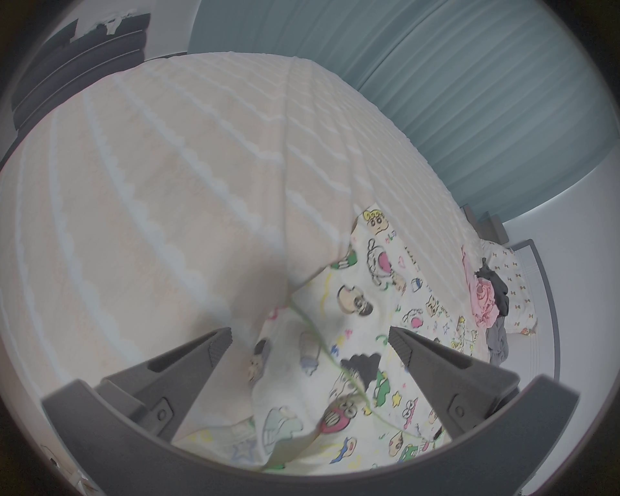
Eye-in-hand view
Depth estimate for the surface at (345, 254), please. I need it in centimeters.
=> 20.0 cm.
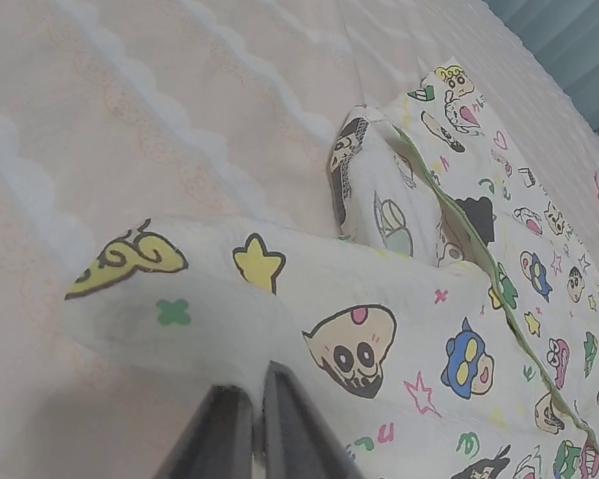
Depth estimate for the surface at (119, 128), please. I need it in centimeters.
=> 13.5 cm.
